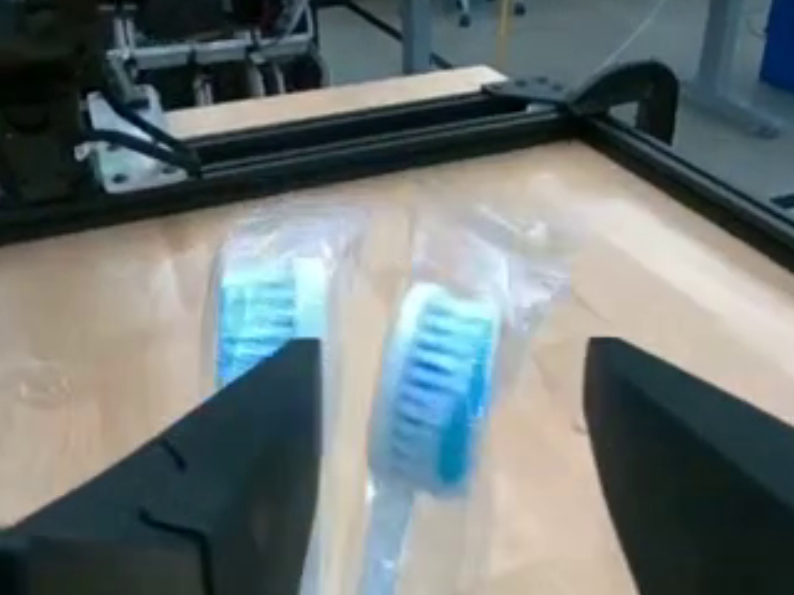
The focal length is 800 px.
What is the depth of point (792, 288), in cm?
40.7
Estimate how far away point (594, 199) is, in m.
0.498
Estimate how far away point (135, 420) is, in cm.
33.2
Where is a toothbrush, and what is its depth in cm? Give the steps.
Position in the image: (435, 390)
Edges: (373, 474), (463, 492)
Size in the image = sqrt((463 - 373)^2 + (492 - 474)^2) = 92 px
Physical size ≈ 1.5 cm
Distance = focal length * physical size / size in the image = 800 * 1.5 / 92 = 13.0 cm
